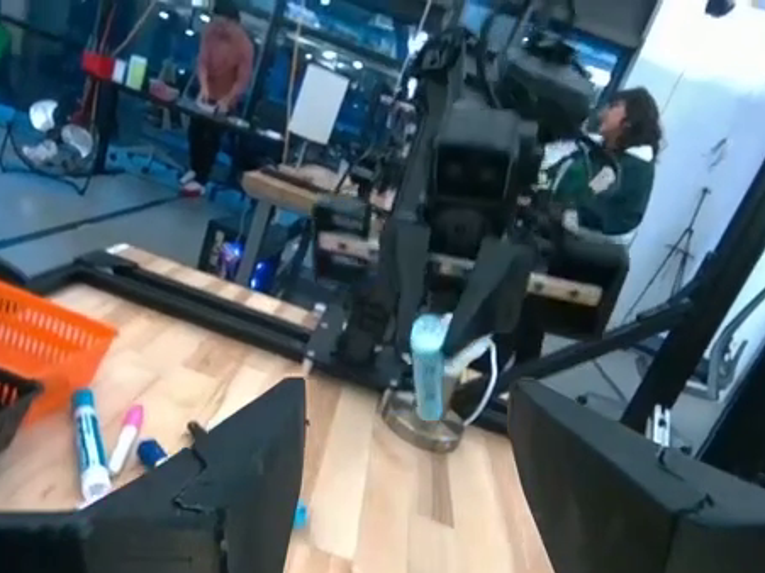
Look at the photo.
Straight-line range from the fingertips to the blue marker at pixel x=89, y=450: 37.0 cm.
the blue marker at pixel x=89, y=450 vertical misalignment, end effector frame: Down 17.9 cm.
